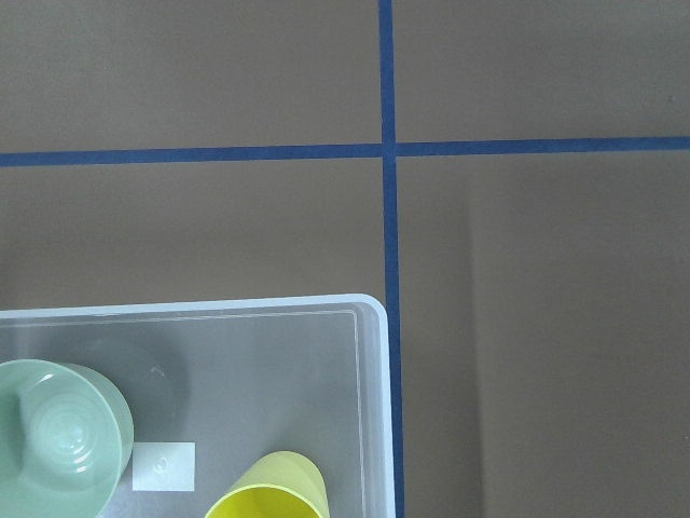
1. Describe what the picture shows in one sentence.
A translucent plastic bin holding a pale green round container, a yellow cup and a small white square sits on a brown surface marked with crossing strips of blue tape.
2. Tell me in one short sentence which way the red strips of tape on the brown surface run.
The strips of tape are blue, not red, and they run both across and up and down the photo, forming a cross.
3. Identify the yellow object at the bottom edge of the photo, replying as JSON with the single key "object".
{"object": "cup"}
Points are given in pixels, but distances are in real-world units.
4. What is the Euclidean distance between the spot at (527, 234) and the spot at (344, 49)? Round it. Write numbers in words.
Nineteen centimetres.
